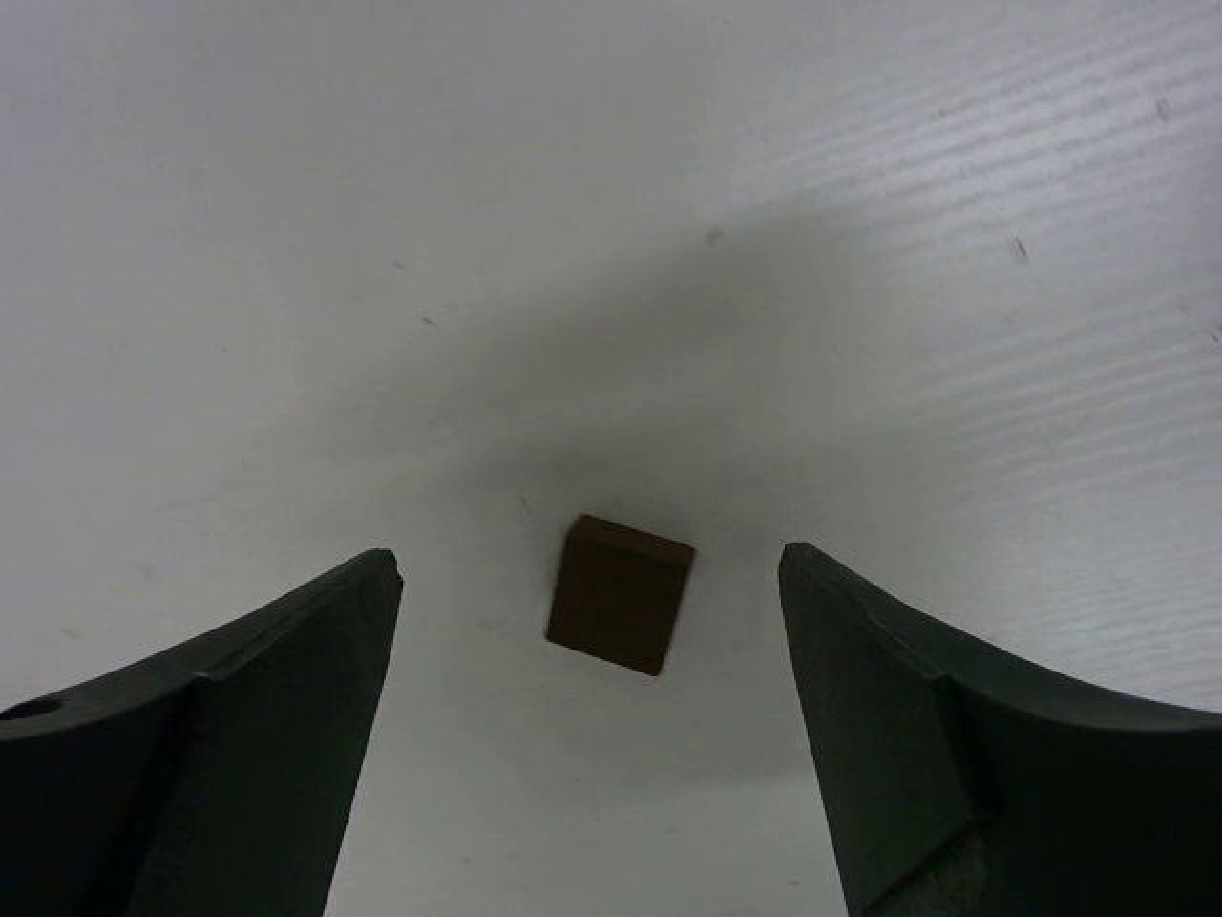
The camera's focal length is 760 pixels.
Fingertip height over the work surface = 1.5 inches
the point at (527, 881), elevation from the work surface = 0.0 inches
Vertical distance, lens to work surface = 6.8 inches
